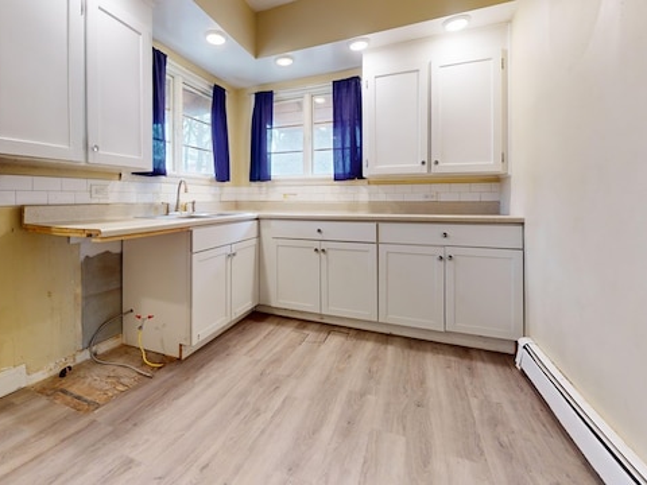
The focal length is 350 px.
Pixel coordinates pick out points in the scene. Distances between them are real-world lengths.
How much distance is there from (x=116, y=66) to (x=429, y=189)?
2607 mm

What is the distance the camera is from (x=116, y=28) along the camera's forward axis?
1915 mm

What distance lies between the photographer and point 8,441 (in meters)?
1.37

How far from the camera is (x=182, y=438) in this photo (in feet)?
4.88

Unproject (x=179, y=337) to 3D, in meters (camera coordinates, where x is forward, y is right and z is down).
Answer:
(2.23, -0.97, 0.64)

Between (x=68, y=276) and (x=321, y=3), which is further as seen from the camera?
(x=321, y=3)

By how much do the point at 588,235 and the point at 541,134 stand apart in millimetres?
800

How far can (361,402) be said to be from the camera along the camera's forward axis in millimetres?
1895

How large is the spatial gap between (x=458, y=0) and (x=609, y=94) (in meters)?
1.59

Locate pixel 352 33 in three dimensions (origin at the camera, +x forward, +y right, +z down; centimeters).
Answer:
(283, 21, -168)

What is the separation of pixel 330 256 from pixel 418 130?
4.11ft

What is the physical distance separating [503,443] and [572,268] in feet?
2.88

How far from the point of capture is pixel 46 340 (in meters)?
1.89

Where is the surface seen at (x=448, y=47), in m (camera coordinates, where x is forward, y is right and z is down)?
(2.86, 0.95, -1.53)

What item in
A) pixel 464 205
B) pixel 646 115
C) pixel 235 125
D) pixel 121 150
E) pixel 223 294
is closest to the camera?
pixel 646 115

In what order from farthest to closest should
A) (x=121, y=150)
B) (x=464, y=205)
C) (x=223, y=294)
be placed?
(x=464, y=205) → (x=223, y=294) → (x=121, y=150)

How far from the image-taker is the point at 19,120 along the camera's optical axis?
144cm

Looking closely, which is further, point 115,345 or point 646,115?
point 115,345

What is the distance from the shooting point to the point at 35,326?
183 cm

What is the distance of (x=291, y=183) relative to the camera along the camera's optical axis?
3701 mm

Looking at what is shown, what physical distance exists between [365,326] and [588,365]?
5.04 ft

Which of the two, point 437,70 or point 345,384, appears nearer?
point 345,384

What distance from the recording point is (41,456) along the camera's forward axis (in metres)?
1.31
